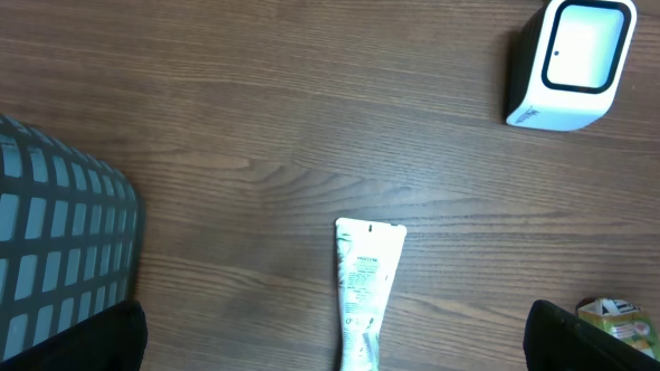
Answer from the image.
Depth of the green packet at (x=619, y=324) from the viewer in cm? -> 36.9 cm
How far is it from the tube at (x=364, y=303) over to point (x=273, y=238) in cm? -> 12.4 cm
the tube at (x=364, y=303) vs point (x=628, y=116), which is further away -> Point (x=628, y=116)
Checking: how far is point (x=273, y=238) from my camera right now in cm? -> 41.0 cm
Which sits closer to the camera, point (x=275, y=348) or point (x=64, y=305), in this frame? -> Point (x=64, y=305)
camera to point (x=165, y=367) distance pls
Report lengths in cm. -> 39.4 cm
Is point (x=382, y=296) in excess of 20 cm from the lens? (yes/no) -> Yes
